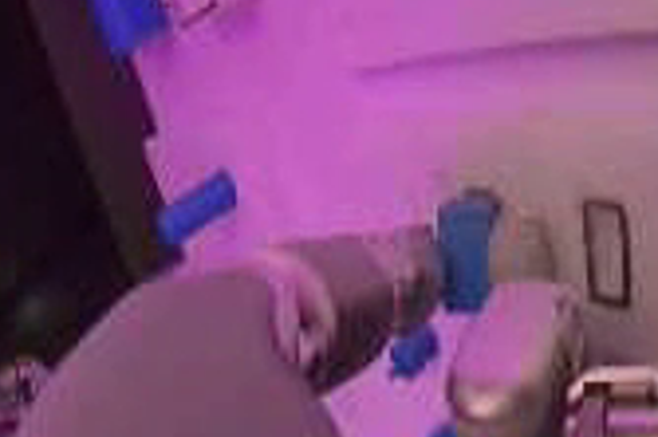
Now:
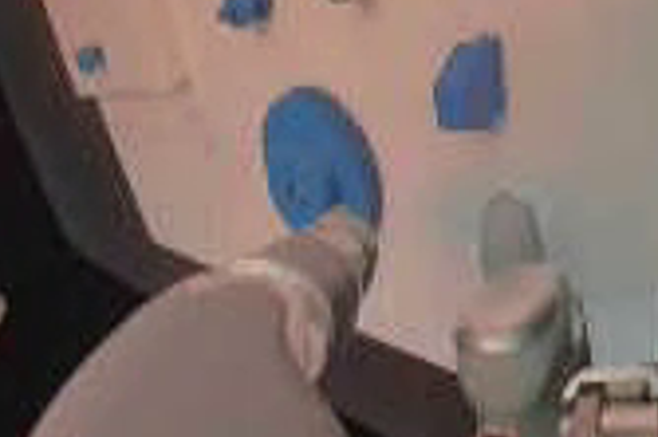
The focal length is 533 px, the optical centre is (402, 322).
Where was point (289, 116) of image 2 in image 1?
out of view
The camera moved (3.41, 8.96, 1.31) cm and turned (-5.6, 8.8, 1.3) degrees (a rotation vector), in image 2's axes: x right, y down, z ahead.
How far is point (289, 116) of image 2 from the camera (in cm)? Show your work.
Match in image 1: out of view, so can't triangulate
Depth: about 19.5 cm
